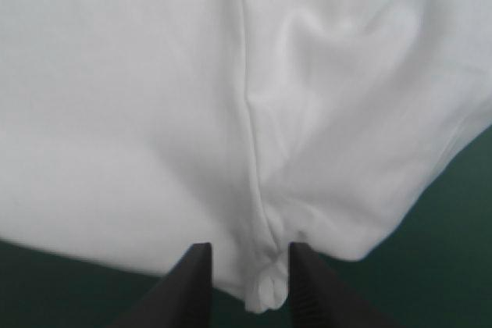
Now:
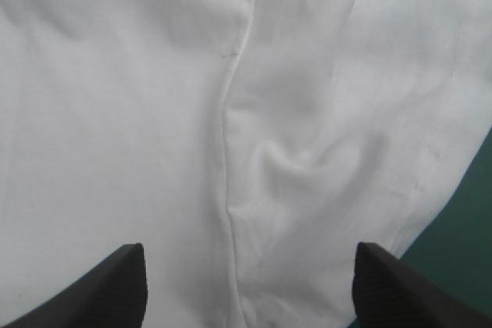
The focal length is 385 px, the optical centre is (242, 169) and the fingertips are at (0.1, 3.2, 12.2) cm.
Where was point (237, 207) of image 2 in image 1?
[258, 94]
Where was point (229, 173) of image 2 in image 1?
[250, 50]
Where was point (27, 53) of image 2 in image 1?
out of view
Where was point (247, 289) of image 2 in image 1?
[271, 194]
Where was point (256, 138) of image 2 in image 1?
[286, 8]
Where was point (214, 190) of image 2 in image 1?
[231, 72]
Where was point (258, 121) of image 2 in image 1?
out of view
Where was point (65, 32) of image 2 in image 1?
out of view
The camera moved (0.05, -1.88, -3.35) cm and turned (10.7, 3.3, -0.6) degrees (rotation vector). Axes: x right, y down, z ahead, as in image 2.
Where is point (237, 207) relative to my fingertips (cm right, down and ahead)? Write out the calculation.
In image 1: (258, 94)
Lens distortion: small
Without the rotation = (258, 94) rotated by (-10.7, -3.3, 0.6) degrees = (236, 167)
Disparity in y = 167 - 207 = -40 px
Pixels from centre = 167 - 169 = -2 px
Depth = (focal length · move down - pixels from centre · move ahead) / disparity = (385 · (-1.88) - (-2) · (-3.35)) / (-40) = (-723.8 - 6.7) / (-40) = -730.5 / (-40) = 18.3 cm
Right of the camera = (x - centre x) · depth / focal length = (237 - 242) · 18.3 / 385 = -0.2 cm
Down from the camera = (y - centre y) · depth / focal length = (207 - 169) · 18.3 / 385 = 1.8 cm
From the fingertips = (right, down, depth) - fingertips = (-0.2, 1.8, 18.3) - (0.1, 3.2, 12.2) = (-0.3, -1.4, 6.1) cm
Between the fingers? no
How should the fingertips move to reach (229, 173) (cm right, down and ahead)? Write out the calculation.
In image 1: (250, 50)
Lens distortion: small
Without the rotation = (250, 50) rotated by (-10.7, -3.3, 0.6) degrees = (229, 125)
Disparity in y = 125 - 173 = -48 px
Pixels from centre = 125 - 169 = -44 px
Depth = (focal length · move down - pixels from centre · move ahead) / disparity = (385 · (-1.88) - (-44) · (-3.35)) / (-48) = (-723.8 - 147.4) / (-48) = -871.2 / (-48) = 18.2 cm
Right of the camera = (x - centre x) · depth / focal length = (229 - 242) · 18.2 / 385 = -0.6 cm
Down from the camera = (y - centre y) · depth / focal length = (173 - 169) · 18.2 / 385 = 0.2 cm
From the fingertips = (right, down, depth) - fingertips = (-0.6, 0.2, 18.2) - (0.1, 3.2, 12.2) = (-0.7, -3.0, 6.0) cm
Between the fingers? no
